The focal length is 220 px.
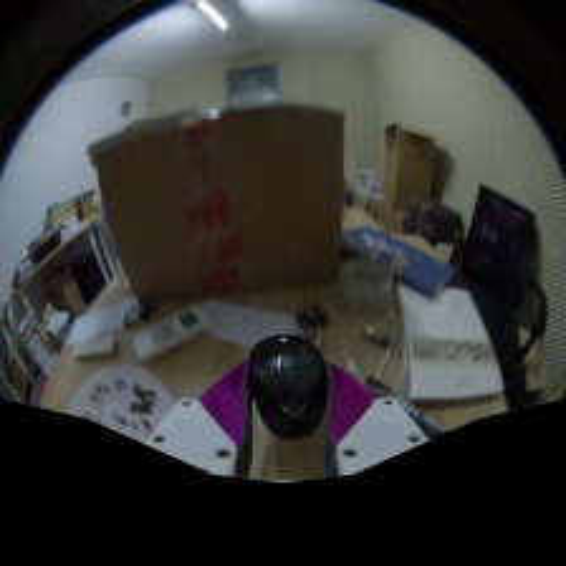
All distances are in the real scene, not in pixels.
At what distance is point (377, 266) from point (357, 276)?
0.06 meters

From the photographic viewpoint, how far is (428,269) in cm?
40.3

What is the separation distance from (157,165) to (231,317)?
0.897ft

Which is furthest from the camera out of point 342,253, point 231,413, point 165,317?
point 342,253

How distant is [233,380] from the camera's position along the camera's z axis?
0.12m

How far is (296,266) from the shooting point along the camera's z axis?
39.2cm

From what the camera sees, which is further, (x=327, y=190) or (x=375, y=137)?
(x=375, y=137)

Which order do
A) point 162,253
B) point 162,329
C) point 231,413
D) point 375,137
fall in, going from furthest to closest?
point 375,137, point 162,253, point 162,329, point 231,413

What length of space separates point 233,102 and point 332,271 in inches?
147.58

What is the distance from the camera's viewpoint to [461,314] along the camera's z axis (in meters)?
0.29

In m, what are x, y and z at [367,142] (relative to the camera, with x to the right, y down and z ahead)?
(1.354, -2.247, 2.843)

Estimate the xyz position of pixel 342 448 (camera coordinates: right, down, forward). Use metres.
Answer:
(0.022, 0.063, 0.064)

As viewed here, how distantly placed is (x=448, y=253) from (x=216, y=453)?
1.62 meters

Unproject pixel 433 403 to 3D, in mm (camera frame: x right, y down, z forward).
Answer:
(185, 149, 191)

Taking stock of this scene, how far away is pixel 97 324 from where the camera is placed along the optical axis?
33.9 centimetres

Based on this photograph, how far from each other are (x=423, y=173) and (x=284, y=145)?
6.182 feet

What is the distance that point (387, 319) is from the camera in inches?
12.95

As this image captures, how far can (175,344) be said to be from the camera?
0.30 metres

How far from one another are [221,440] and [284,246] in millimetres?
322

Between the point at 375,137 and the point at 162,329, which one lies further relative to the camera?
the point at 375,137

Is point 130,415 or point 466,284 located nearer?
point 130,415

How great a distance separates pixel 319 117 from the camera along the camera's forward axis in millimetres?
256

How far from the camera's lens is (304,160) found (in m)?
0.29
